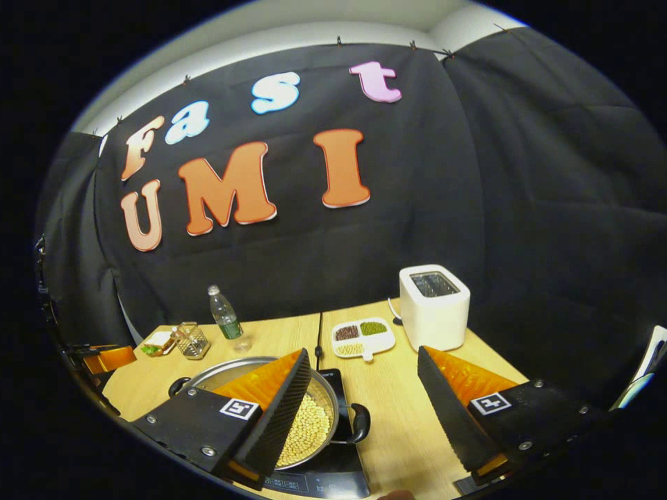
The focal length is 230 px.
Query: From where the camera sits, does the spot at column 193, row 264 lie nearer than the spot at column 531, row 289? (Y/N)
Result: N
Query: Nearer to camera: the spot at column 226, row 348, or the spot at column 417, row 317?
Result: spot at column 417, row 317
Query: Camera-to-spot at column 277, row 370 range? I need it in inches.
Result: 4.4
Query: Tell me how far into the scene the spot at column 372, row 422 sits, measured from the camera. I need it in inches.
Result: 11.0
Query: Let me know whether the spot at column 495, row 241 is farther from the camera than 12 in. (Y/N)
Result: Y
